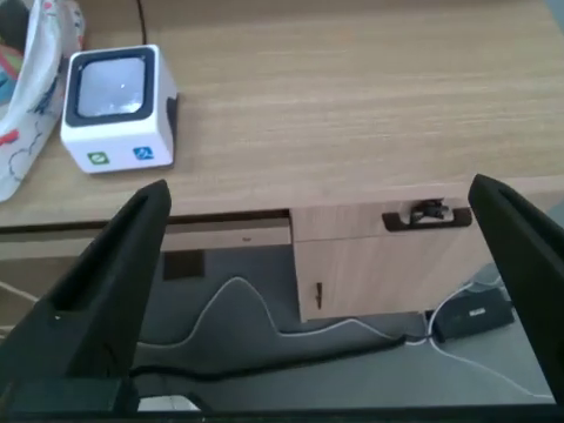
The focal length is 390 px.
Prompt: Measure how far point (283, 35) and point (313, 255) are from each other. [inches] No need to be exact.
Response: Somewhere around 13 inches.

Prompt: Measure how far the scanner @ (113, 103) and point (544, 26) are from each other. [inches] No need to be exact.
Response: Somewhere around 20 inches.

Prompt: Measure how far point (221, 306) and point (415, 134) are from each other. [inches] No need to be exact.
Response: Somewhere around 31 inches.

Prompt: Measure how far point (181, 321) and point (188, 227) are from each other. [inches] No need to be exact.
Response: Somewhere around 24 inches.

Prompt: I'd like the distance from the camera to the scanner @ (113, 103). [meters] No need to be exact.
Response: Close to 0.37 meters.

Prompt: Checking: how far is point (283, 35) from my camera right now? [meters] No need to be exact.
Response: 0.48 meters from the camera.

